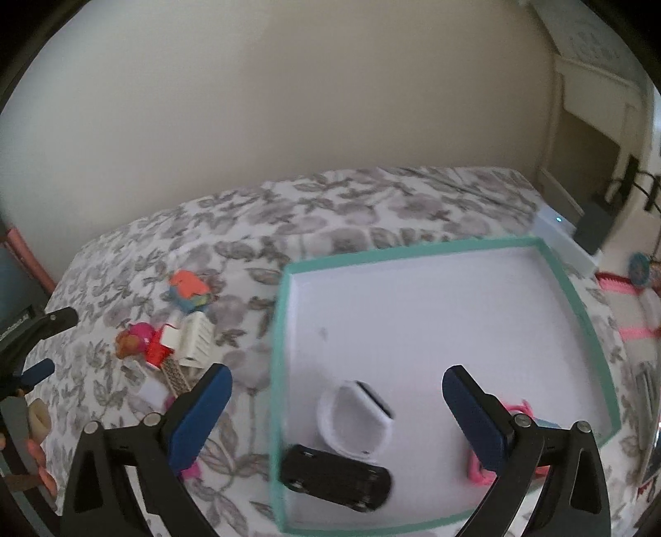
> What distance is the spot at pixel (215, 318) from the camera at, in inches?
10.1 in
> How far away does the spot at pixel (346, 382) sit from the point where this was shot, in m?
0.161 m
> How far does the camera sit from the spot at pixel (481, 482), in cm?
11.1 cm
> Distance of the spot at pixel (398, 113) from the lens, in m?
0.353 m
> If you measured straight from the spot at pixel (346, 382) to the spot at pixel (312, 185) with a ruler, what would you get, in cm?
33.0 cm
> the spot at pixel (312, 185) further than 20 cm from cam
yes
